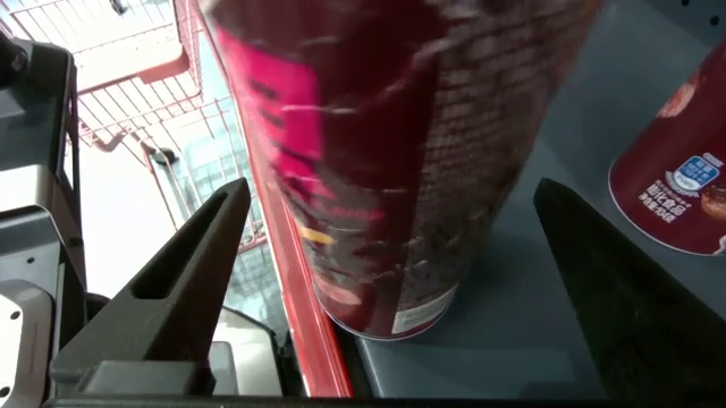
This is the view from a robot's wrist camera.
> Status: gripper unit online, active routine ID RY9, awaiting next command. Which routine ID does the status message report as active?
The status message reports RY9 as the active routine ID.
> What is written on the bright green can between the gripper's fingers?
The can between the gripper's fingers is not bright green; it is mainly dark red.
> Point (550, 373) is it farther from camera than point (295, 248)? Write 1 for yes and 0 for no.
0
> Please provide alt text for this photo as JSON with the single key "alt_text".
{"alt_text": "A close view between two black gripper fingers of a cylindrical can on a dark surface, with another can at the right."}
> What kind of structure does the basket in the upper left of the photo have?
It has an open wire grid structure.
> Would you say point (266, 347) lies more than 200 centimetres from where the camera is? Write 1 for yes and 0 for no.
0
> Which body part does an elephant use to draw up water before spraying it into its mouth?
An elephant uses its trunk to draw up water.
